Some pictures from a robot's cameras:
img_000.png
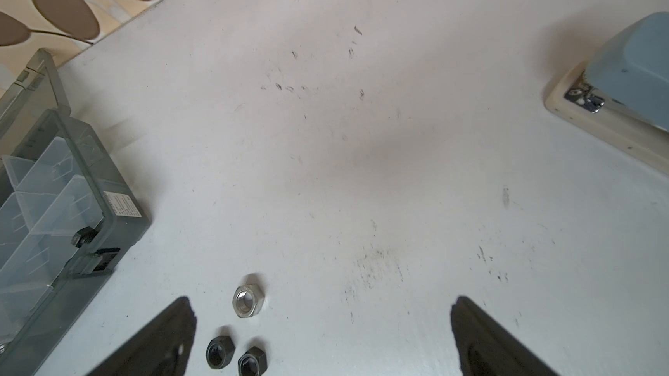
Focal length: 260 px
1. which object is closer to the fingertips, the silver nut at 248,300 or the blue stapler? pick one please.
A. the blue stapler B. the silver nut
B
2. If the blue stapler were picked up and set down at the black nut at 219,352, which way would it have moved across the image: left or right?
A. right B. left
B
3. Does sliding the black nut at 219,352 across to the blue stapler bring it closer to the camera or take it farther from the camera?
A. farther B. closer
B
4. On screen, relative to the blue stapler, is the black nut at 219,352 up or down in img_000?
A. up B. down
B
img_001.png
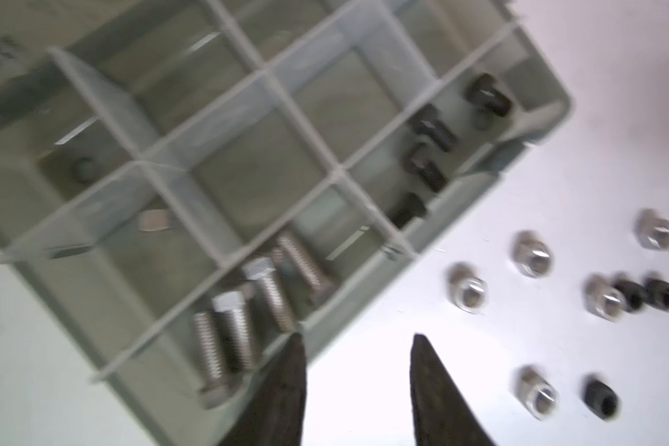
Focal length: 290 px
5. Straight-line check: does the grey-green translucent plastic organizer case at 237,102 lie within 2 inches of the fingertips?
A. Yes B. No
B
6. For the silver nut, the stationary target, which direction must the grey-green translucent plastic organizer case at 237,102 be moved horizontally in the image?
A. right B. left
A
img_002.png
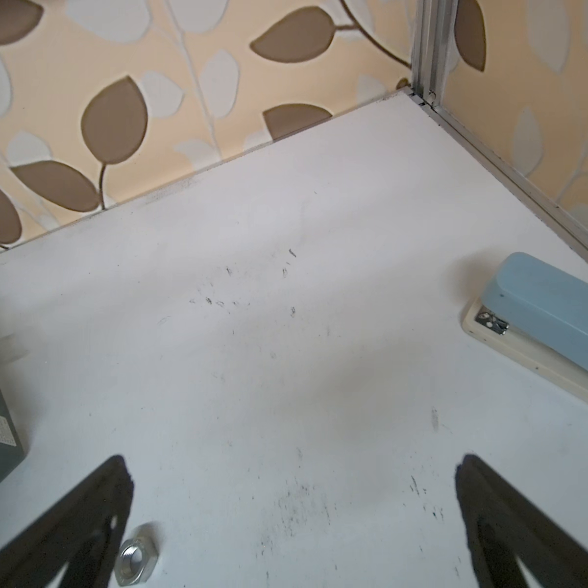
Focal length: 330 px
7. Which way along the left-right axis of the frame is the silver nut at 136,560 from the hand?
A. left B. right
A
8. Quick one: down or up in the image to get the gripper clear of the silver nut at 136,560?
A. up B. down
A
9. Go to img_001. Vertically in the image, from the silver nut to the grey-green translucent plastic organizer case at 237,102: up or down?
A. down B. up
B
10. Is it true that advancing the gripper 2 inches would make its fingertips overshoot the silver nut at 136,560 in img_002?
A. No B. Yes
A
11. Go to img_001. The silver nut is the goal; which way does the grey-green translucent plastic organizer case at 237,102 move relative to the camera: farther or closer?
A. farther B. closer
A
